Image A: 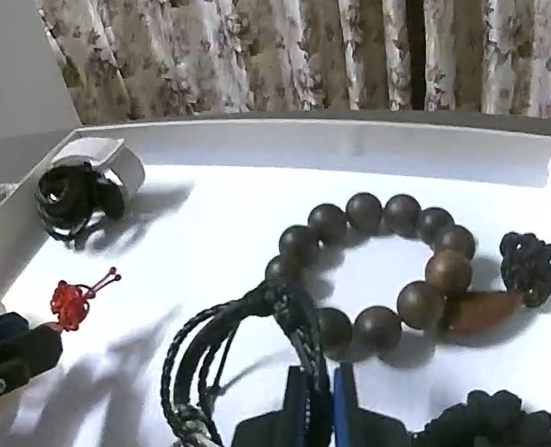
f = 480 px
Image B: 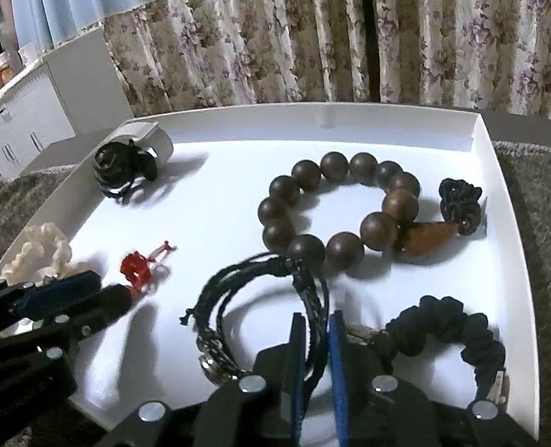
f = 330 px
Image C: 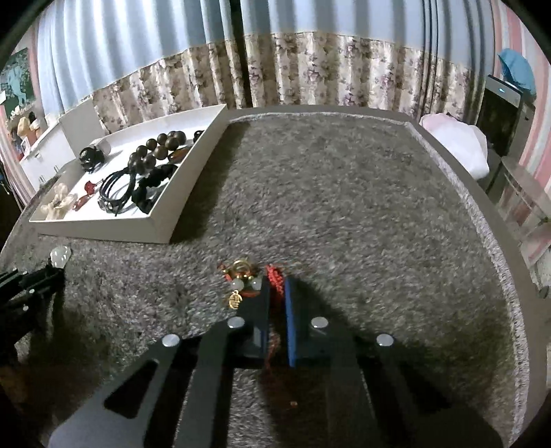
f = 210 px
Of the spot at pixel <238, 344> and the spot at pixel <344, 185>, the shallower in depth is the spot at pixel <238, 344>.
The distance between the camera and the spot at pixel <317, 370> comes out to 93 millimeters.
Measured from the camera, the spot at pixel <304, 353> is 65 millimeters away.
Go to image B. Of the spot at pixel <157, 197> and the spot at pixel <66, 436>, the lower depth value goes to the spot at pixel <66, 436>.
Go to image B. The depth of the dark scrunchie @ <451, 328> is 111 millimeters.
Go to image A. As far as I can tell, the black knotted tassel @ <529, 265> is 183 millimeters from the camera.
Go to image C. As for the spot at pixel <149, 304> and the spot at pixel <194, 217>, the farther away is the spot at pixel <194, 217>.
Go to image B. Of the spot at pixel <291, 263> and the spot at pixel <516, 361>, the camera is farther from the spot at pixel <291, 263>.
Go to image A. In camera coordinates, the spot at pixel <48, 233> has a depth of 278 millimeters.
